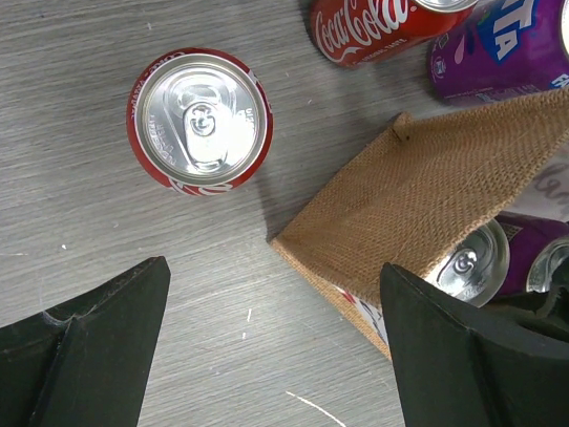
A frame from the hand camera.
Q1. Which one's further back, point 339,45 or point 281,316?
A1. point 281,316

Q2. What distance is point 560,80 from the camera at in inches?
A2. 8.5

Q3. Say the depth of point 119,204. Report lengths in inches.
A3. 10.9

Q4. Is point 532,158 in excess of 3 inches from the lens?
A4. Yes.

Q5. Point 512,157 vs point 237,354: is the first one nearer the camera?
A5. Yes.

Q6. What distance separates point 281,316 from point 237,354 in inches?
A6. 1.7

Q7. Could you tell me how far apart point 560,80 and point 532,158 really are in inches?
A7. 3.2

